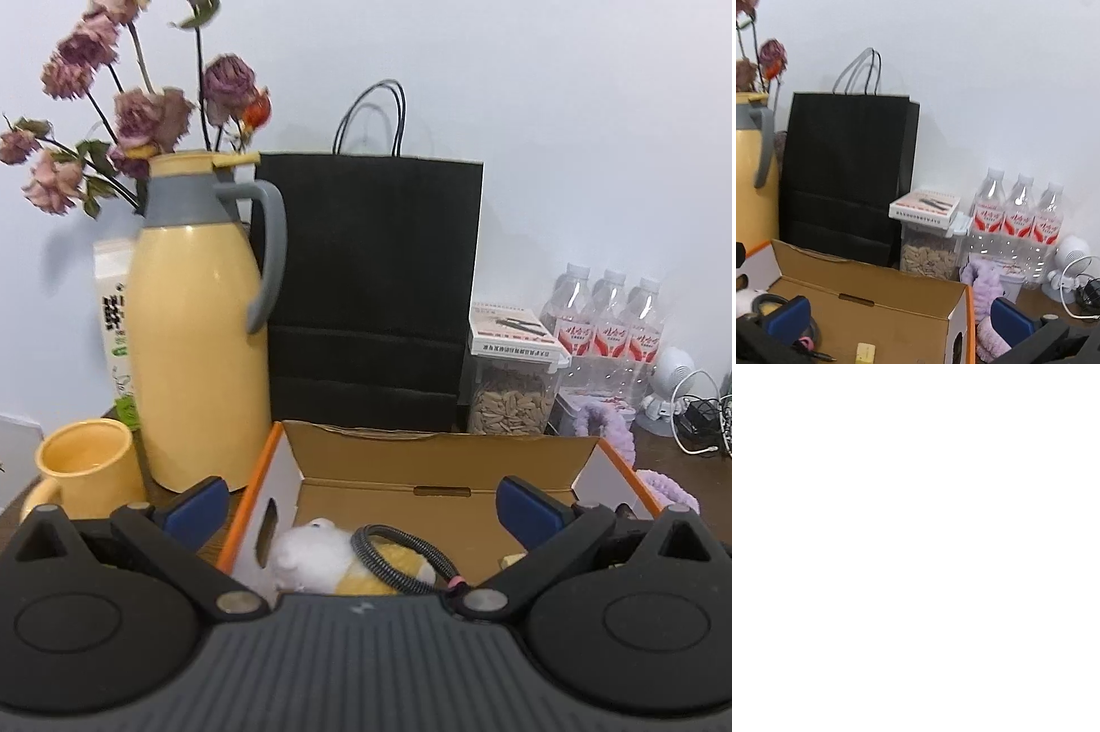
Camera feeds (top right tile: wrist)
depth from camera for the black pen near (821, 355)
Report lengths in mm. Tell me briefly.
The estimated depth of the black pen near (821, 355) from the camera is 259 mm.
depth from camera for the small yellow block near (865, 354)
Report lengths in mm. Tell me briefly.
The estimated depth of the small yellow block near (865, 354) from the camera is 273 mm.
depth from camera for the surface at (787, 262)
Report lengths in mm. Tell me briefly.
The estimated depth of the surface at (787, 262) from the camera is 406 mm.
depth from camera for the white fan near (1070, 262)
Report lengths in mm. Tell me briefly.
The estimated depth of the white fan near (1070, 262) from the camera is 475 mm.
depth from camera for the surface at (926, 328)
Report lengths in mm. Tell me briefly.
The estimated depth of the surface at (926, 328) from the camera is 358 mm.
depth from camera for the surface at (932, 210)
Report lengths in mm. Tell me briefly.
The estimated depth of the surface at (932, 210) from the camera is 440 mm.
